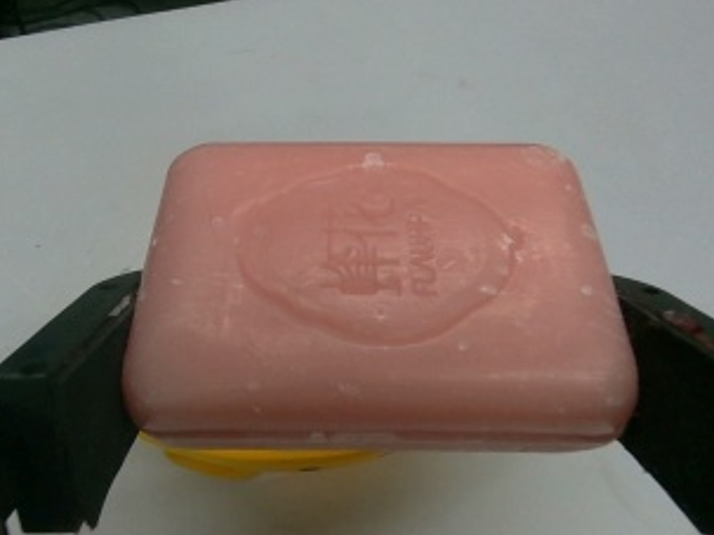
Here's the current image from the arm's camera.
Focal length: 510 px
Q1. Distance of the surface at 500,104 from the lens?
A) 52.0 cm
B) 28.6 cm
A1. B

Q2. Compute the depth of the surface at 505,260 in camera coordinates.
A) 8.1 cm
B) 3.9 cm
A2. A

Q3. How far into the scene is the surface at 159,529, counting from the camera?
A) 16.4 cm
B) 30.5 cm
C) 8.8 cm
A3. A

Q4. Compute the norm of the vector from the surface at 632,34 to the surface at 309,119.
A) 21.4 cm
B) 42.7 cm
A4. A

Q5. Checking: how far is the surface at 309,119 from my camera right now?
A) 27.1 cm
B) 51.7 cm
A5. A

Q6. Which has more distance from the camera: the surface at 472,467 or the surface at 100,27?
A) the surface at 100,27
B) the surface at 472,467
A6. A

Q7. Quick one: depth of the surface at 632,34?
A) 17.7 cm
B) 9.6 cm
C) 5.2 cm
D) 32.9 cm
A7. D

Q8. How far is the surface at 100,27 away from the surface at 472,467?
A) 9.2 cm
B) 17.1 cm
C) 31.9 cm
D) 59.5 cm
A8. C

